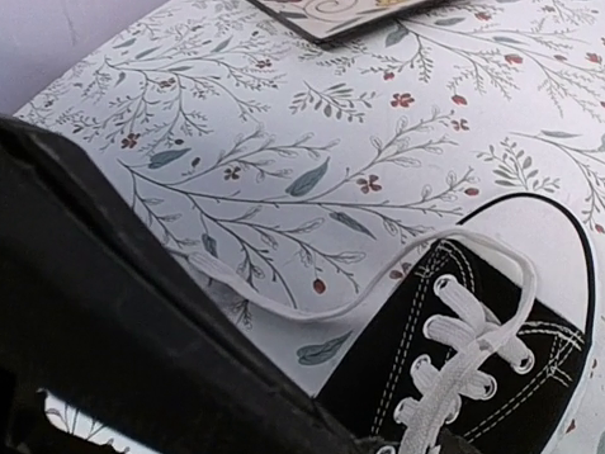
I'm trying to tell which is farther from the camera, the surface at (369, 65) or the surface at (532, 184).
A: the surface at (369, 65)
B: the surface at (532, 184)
A
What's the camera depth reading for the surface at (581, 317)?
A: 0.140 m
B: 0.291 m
A
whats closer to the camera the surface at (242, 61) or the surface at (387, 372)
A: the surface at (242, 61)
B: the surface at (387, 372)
B
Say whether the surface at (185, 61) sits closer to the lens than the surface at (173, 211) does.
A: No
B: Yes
A
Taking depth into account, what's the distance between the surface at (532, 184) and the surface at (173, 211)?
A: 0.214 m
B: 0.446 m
A
